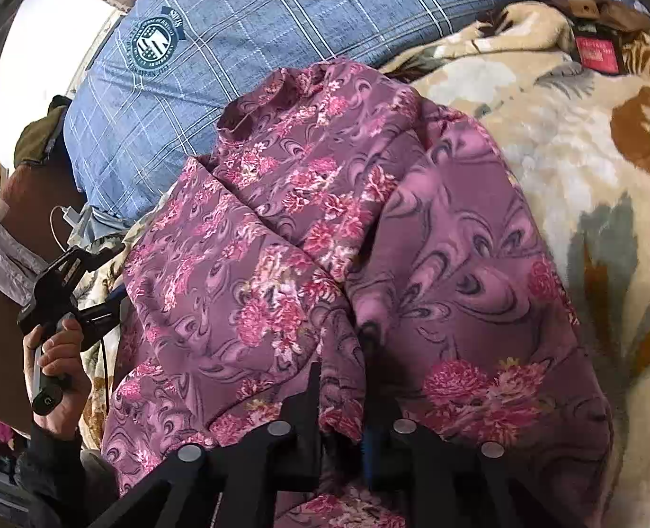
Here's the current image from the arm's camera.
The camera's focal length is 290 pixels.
### Could you estimate how far the surface at [341, 251] is from the camera?
~5.7 inches

### Quick one: the surface at [465, 381] or the surface at [293, 154], which is farther out from the camera?
The surface at [293, 154]

### Depth ordering question: the surface at [275, 191] in front of the surface at [409, 305] relative to the camera? Yes or no?
No

### Let me know the depth of the surface at [564, 370].
~2.9 inches

### Give me the range from the camera to the surface at [389, 156].
~5.7 inches

### Estimate the true distance between the surface at [293, 154] and the surface at [275, 191].
~2.9 inches

